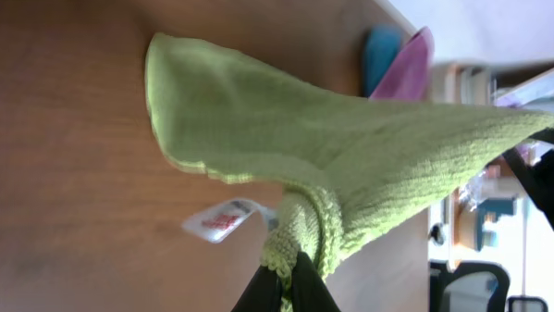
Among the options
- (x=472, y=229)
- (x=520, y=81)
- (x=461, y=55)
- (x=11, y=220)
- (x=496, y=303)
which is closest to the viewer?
(x=11, y=220)

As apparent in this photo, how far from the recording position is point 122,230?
21.6cm

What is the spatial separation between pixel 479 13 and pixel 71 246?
36.17 inches

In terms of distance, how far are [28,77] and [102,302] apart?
15.1cm

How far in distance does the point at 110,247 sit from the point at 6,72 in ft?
0.400

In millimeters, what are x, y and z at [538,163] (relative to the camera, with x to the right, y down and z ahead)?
(215, 6, 238)

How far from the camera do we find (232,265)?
295mm

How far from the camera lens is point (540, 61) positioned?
1.134 m

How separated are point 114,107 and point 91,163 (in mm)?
41

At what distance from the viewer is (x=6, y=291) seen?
0.169 meters

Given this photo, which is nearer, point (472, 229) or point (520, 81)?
point (472, 229)

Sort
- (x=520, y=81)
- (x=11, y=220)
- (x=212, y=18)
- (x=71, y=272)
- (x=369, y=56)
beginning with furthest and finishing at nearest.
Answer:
(x=520, y=81)
(x=369, y=56)
(x=212, y=18)
(x=71, y=272)
(x=11, y=220)

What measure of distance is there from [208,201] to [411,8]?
2.176ft

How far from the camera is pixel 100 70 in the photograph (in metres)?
0.205

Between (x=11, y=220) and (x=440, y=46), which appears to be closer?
(x=11, y=220)

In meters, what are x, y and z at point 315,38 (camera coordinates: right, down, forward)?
(0.053, -0.159, 0.408)

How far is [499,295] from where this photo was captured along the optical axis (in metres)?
1.549

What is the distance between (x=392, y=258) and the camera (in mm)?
644

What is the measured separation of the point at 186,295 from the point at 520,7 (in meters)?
0.926

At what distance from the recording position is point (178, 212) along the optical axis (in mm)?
250

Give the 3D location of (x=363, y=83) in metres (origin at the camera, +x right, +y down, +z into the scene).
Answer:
(0.150, -0.126, 0.520)

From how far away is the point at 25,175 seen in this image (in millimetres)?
175
